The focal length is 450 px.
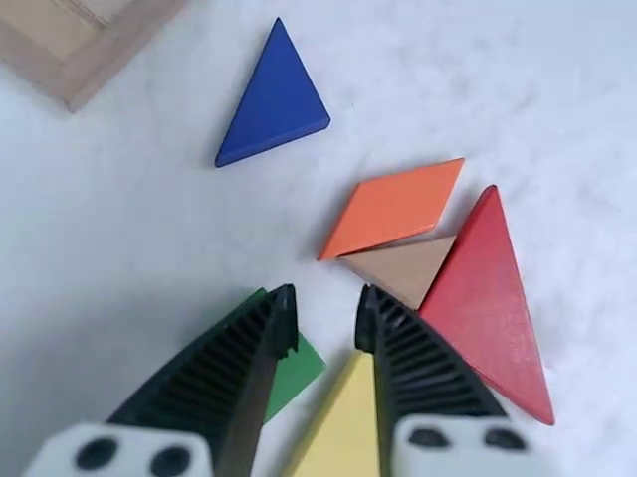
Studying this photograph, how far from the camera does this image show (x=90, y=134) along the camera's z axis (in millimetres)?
161

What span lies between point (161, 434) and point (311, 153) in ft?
0.407

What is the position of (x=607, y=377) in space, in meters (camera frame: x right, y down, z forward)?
(0.114, 0.056, 0.183)

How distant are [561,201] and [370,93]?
9.6 cm

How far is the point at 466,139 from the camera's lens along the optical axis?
19.5 cm

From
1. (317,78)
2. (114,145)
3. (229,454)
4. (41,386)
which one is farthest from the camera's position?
(317,78)

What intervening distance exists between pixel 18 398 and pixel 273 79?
13.8 centimetres

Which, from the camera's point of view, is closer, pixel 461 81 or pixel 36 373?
pixel 36 373

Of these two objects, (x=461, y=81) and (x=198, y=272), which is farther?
(x=461, y=81)

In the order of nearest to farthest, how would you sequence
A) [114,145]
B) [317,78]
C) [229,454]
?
[229,454] → [114,145] → [317,78]

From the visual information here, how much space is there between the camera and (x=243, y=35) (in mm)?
182

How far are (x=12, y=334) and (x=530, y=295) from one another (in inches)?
7.40

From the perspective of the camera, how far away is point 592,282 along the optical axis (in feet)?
0.630

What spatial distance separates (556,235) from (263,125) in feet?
0.432

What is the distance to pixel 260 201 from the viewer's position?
0.169m

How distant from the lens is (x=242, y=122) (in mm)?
166

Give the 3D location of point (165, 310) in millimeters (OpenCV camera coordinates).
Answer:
(-56, 25, 154)

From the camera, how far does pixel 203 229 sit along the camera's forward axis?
0.162m

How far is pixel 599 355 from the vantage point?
18.5cm

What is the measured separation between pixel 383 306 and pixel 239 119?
9.2cm

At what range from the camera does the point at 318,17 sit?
191 millimetres

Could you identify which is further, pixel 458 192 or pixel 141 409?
pixel 458 192

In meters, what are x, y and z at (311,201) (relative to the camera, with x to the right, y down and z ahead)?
(-0.007, -0.015, 0.173)
